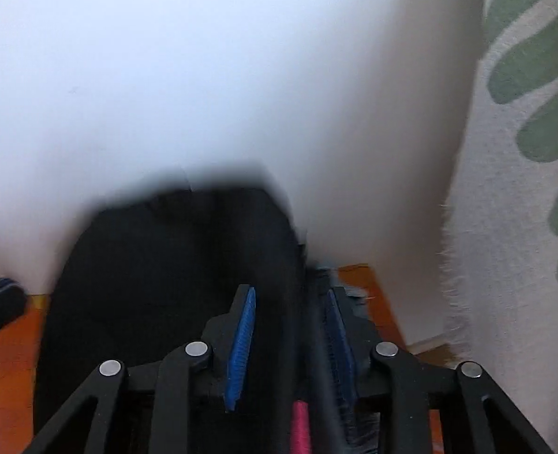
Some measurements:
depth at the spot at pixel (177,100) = 193 millimetres
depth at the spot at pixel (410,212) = 304 millimetres
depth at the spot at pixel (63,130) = 179 millimetres
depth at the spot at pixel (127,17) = 137 millimetres
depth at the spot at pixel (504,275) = 126 millimetres
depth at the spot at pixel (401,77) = 206 millimetres
